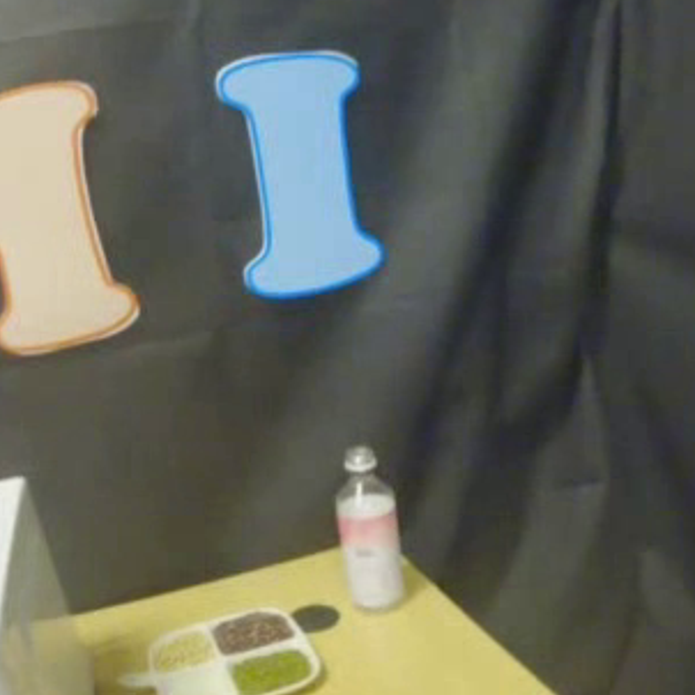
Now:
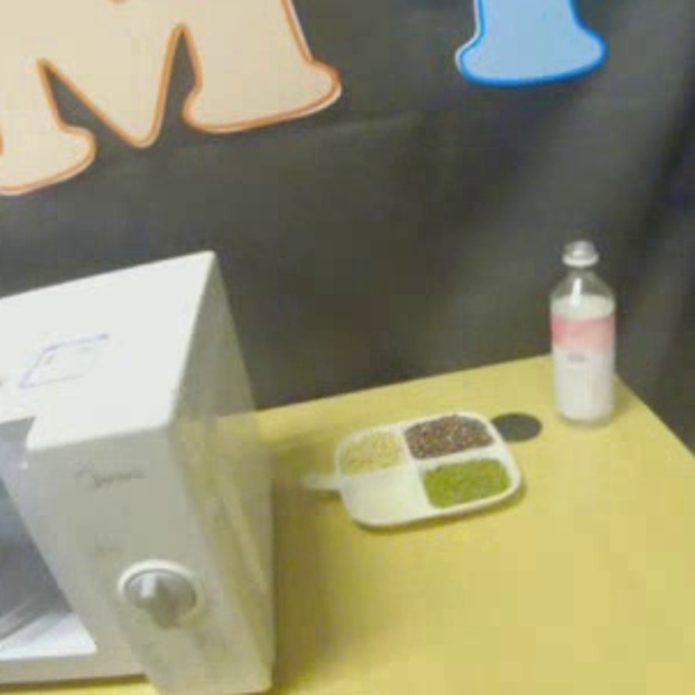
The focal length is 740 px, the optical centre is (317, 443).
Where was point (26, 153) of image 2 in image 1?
out of view
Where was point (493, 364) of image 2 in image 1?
[289, 561]
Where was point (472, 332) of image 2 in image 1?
[266, 533]
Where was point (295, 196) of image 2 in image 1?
[98, 415]
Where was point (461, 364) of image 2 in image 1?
[258, 563]
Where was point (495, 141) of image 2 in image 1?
[281, 349]
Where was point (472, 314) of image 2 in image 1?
[265, 516]
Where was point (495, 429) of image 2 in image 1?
[295, 621]
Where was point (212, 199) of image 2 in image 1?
[22, 418]
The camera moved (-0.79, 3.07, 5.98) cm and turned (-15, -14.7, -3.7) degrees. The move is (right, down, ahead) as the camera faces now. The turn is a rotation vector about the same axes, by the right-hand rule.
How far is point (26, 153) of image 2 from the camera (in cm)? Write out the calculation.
Same point in image 1: out of view, so can't triangulate
Depth by eye ≈ 64.9 cm
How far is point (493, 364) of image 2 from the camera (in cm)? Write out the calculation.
Same point in image 1: (289, 561)
Lens distortion: too large to triangulate
Depth by eye ≈ 84.6 cm
